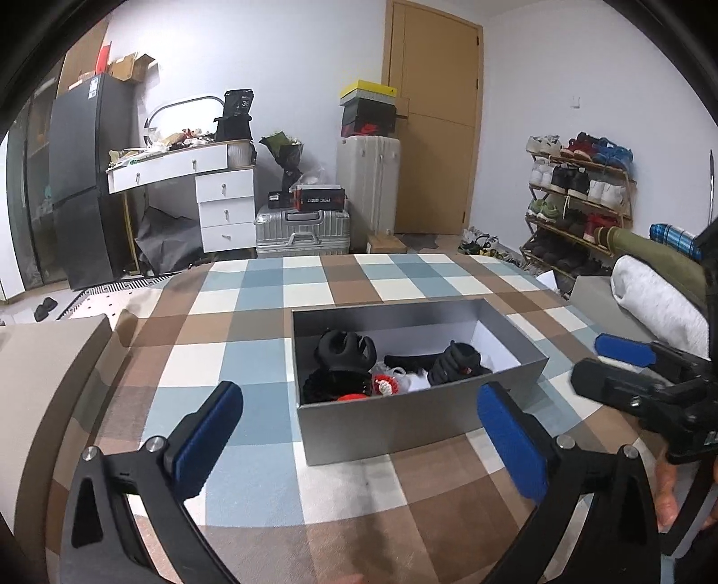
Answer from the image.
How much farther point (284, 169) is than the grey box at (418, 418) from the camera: 1.42 meters.
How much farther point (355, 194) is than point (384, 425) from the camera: 1.31 meters.
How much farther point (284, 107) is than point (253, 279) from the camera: 1.06 meters.
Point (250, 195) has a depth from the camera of 1.35 meters.
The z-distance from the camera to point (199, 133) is 1.23 meters.
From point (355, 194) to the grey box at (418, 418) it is 1.48 meters.
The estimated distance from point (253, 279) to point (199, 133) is 1.54 meters.
